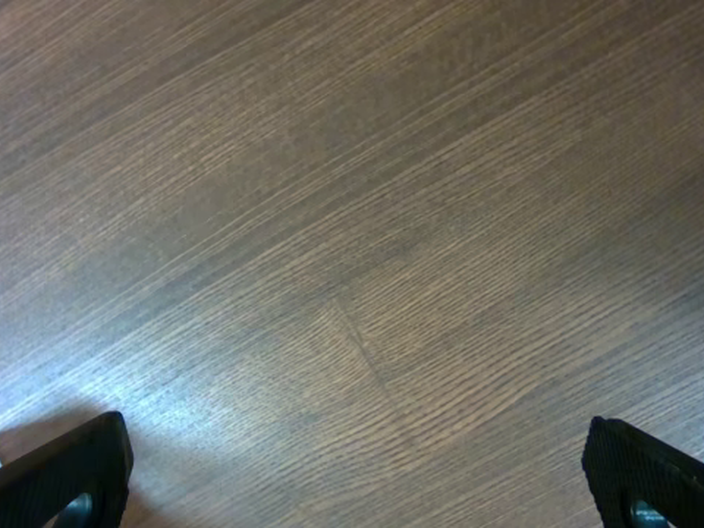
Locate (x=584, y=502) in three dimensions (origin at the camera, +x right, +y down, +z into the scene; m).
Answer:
(0.124, 0.127, 0.247)

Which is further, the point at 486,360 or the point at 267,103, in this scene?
the point at 267,103

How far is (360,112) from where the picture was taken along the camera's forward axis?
0.28m

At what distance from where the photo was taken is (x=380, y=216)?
0.28 metres

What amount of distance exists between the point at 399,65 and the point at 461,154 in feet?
0.22

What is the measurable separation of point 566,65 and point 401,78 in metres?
0.10

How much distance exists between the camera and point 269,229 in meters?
0.29

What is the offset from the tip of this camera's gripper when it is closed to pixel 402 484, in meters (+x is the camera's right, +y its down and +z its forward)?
(0.025, 0.088, 0.167)

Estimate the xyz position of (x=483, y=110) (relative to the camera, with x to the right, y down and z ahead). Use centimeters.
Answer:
(7.7, -9.0, 27.4)

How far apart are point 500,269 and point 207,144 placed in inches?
7.57

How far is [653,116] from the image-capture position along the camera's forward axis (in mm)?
259

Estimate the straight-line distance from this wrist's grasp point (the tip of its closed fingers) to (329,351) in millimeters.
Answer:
181

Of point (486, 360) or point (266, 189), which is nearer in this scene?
point (486, 360)

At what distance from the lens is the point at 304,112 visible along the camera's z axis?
0.952 feet

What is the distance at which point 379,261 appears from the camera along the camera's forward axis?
0.902 ft

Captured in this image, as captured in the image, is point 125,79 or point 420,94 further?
point 125,79

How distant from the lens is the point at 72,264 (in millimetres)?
304

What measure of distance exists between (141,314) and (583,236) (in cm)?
26.3

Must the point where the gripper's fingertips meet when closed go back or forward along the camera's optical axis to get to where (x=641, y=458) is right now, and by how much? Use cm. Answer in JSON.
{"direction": "back", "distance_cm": 1.9}

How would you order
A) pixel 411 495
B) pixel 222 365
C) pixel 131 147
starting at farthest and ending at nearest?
pixel 131 147 > pixel 222 365 > pixel 411 495

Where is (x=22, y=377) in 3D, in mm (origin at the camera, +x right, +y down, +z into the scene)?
(-205, 71, 302)

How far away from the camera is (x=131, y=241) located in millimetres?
299

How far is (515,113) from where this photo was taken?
0.27 m

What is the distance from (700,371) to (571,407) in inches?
2.75

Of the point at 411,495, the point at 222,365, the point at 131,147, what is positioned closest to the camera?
the point at 411,495

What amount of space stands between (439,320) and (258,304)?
10.6 centimetres

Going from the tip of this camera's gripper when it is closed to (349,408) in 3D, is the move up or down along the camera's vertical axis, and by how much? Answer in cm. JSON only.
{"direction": "down", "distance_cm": 4.7}
